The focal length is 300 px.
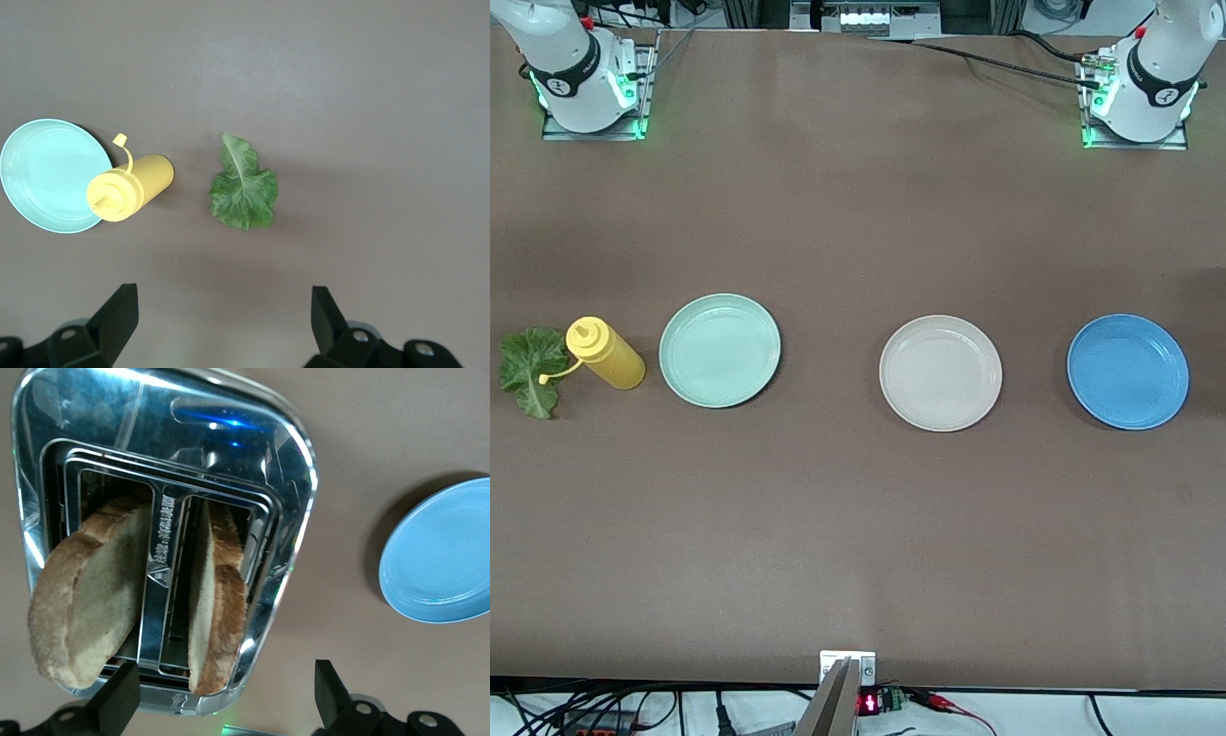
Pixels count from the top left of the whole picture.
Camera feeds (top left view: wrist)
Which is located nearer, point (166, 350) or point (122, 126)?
point (122, 126)

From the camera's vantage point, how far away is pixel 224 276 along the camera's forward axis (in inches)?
21.94

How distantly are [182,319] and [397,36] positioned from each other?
0.625 metres

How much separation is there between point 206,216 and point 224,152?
12.3cm

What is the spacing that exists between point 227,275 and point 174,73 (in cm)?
36.8

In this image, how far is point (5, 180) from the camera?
50.8cm

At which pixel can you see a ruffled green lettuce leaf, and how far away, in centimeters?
(244, 187), 49.7 centimeters

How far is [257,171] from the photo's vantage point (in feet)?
1.643

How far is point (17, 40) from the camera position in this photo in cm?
47.5

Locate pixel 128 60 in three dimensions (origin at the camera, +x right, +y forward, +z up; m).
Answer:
(-0.191, 0.474, 0.201)

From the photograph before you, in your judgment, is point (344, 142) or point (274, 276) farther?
point (274, 276)

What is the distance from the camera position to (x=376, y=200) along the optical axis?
51.0 cm

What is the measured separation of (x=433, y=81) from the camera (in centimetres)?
46.1

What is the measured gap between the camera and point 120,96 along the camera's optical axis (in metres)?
0.488

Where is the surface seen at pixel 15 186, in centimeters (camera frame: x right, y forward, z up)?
(-40.8, 51.5, -0.1)

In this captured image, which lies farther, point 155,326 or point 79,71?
point 155,326

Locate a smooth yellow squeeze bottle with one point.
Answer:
[130, 187]

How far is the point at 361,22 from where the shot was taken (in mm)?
446

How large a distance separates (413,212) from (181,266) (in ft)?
1.400
